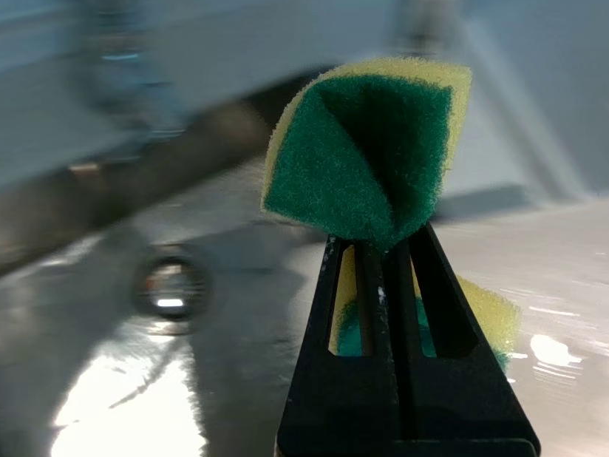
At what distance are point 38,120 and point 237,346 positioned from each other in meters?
0.361

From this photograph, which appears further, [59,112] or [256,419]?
[256,419]

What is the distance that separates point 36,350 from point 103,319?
2.97 inches

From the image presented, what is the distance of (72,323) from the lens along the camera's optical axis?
1.938ft

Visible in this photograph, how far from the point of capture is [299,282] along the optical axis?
2.318 ft

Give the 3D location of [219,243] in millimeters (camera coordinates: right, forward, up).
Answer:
(-118, 688, -21)

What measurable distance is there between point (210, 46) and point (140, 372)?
0.389 metres

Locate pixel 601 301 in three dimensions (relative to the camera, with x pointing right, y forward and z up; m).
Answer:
(0.398, 0.618, -0.098)

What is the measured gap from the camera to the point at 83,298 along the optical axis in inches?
23.80

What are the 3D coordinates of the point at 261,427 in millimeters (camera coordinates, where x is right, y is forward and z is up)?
(-54, 612, -252)

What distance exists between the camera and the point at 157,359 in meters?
0.609

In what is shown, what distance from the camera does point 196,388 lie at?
0.610 metres

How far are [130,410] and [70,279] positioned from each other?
0.175 meters

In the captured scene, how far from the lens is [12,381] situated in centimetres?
55.1

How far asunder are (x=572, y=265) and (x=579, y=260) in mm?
11

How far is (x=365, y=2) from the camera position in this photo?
0.640 meters

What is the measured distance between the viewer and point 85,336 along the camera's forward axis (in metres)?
0.591

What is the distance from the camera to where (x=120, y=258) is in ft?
2.082

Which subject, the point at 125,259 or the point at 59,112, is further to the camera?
the point at 125,259

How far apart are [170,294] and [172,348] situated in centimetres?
7.0
